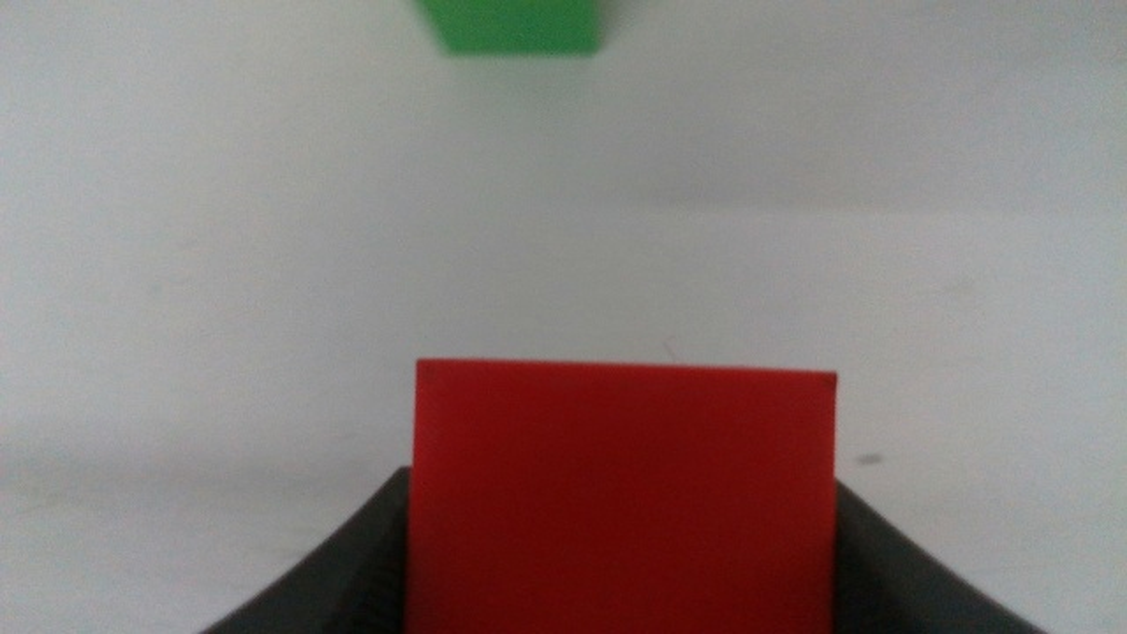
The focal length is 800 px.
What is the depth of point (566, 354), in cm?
25.5
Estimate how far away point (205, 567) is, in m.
0.263
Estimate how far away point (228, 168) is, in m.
0.267
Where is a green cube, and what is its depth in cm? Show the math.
Location: (515, 36)
Edges: (435, 27), (596, 27)
Apparent span = 596 - 435 = 161 px
Actual span ≈ 5.1 cm
Distance from the camera = focal length * actual span / apparent span = 800 * 5.1 / 161 = 25.3 cm
